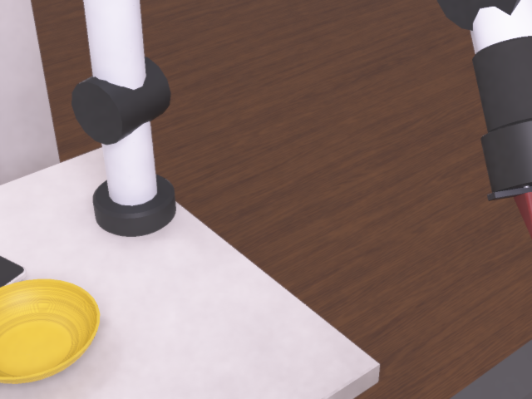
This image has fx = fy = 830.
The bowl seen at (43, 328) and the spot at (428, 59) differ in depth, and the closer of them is the bowl seen at (43, 328).
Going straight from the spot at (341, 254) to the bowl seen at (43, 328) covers 1.6 m.
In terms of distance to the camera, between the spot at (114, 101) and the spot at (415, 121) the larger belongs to the spot at (415, 121).
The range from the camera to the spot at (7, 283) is 0.9 m.
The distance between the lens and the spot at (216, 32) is 3.8 m.
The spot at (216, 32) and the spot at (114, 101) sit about 2.9 m from each other.
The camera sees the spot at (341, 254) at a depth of 2.4 m.
